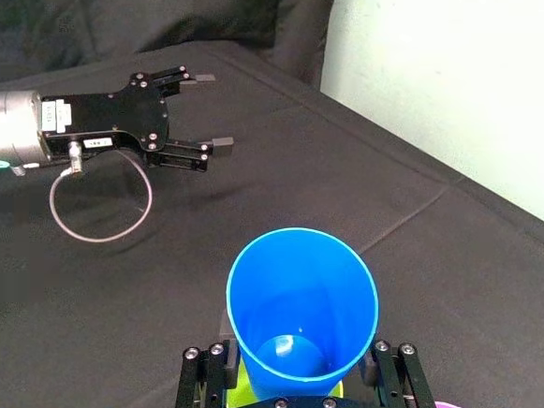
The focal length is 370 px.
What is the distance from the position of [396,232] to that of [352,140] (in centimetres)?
17.4

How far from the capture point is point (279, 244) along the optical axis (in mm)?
169

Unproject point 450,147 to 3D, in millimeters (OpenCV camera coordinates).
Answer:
(374, -119, 767)

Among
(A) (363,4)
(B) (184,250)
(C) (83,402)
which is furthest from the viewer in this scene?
(A) (363,4)

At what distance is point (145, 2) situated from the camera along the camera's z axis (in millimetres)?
663

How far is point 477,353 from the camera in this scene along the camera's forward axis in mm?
298

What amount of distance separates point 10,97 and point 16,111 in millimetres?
13

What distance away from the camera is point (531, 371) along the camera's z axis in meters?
0.29

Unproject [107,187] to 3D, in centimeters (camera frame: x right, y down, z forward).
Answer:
(-19.2, -1.9, 42.8)

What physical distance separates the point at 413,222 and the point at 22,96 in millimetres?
382

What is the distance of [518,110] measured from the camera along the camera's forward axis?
0.64 m

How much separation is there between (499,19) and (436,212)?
41.7 cm

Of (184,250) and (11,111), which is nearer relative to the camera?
(11,111)

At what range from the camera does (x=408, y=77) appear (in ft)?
2.57

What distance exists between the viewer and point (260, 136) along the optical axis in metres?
0.52

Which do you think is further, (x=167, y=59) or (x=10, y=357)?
(x=167, y=59)

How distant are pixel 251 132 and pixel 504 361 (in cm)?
39.2

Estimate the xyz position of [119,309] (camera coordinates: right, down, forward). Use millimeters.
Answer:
(-131, 91, 316)

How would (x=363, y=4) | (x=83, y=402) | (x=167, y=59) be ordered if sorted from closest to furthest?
(x=83, y=402), (x=167, y=59), (x=363, y=4)

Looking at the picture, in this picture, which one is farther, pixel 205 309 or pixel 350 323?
pixel 205 309

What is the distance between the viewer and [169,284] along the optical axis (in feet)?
1.10

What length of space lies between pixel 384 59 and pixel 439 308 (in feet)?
2.12

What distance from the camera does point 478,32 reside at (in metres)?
0.64
